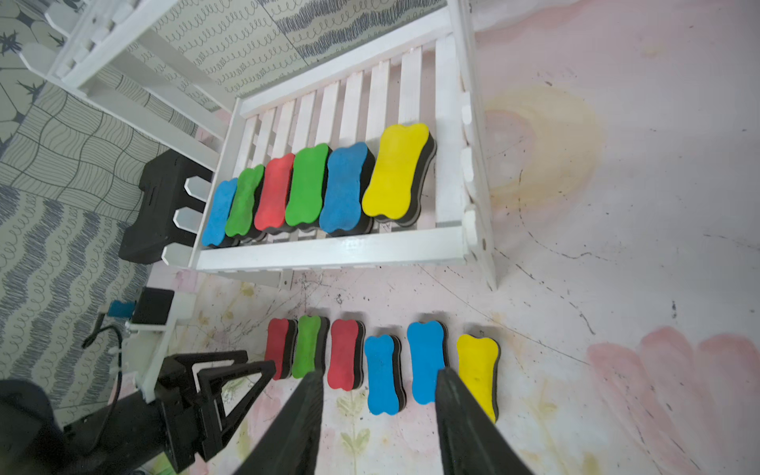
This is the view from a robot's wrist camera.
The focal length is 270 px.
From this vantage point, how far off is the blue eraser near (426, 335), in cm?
~27.5 centimetres
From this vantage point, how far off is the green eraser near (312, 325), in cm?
~34.1 centimetres
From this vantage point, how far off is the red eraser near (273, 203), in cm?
~24.0 centimetres
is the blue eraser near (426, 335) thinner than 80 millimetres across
yes
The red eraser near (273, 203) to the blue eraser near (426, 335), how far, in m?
~0.193 metres
